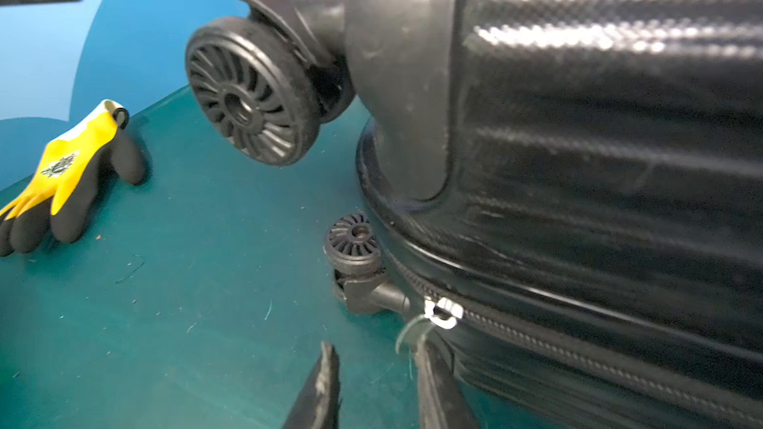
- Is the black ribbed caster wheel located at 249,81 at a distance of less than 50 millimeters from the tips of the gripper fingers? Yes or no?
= no
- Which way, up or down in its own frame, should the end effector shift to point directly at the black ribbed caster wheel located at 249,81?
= up
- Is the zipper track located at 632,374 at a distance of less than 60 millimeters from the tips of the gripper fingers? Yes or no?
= no
